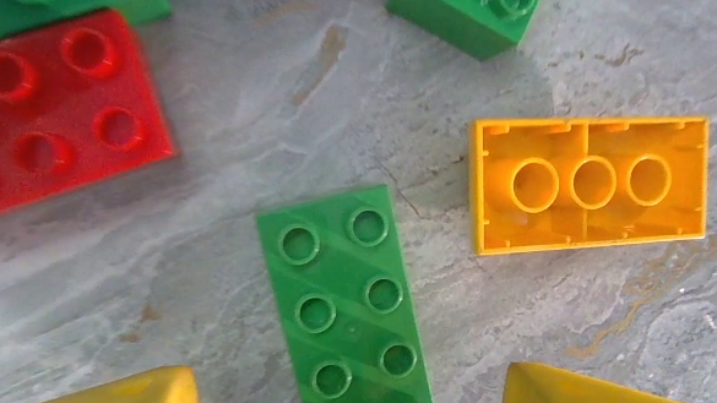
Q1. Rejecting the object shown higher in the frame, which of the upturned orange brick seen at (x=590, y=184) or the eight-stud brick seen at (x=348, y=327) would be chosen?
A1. the eight-stud brick

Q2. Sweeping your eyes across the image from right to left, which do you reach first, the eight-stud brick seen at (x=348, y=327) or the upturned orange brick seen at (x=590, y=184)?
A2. the upturned orange brick

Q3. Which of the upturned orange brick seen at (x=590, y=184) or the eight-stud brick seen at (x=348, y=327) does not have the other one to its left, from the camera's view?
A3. the eight-stud brick

